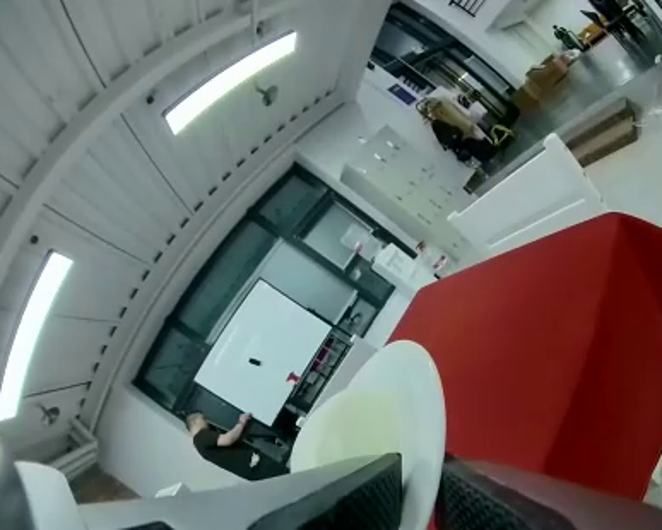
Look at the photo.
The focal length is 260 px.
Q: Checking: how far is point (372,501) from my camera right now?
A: Roughly 0.066 meters.
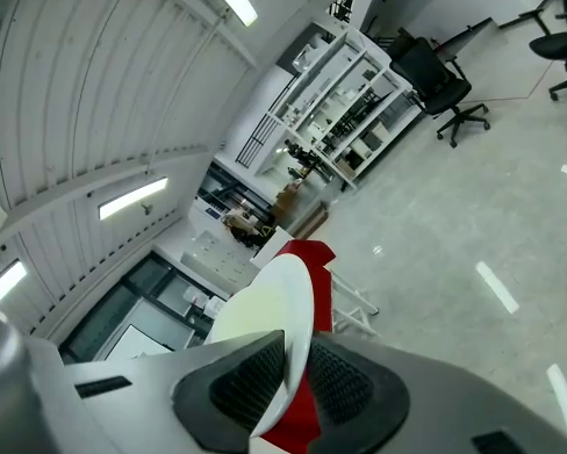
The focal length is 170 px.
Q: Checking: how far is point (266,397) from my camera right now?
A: Roughly 0.077 meters.
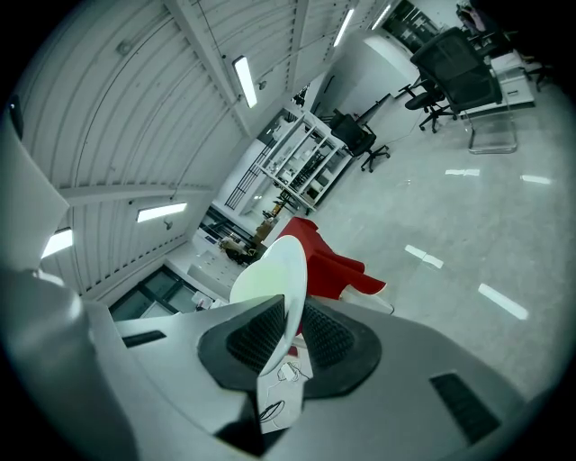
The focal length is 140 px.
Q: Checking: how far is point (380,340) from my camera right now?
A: Roughly 0.047 meters.
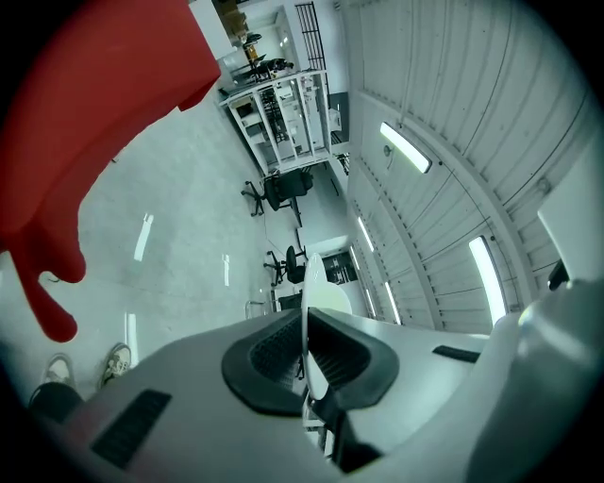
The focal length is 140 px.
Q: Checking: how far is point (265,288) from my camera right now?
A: Roughly 2.194 meters.
